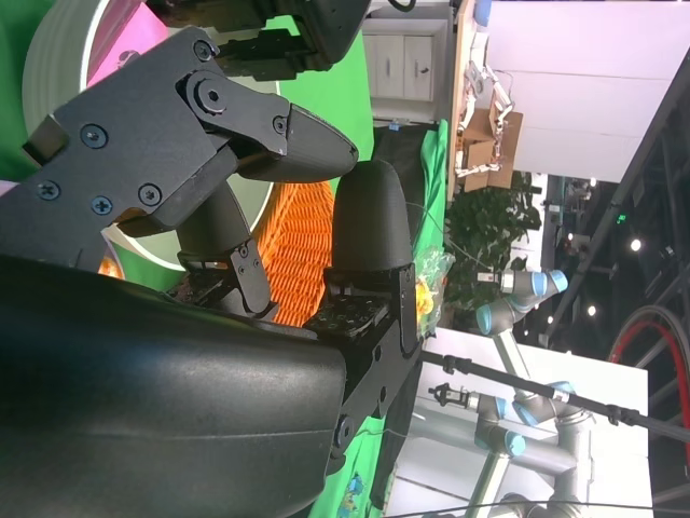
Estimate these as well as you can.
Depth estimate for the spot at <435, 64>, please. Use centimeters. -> 219 cm.
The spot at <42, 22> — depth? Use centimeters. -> 24 cm.
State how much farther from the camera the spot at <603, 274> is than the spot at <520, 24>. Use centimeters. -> 385 cm.
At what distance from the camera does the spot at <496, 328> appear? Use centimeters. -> 170 cm.
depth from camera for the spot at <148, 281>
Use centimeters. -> 38 cm.
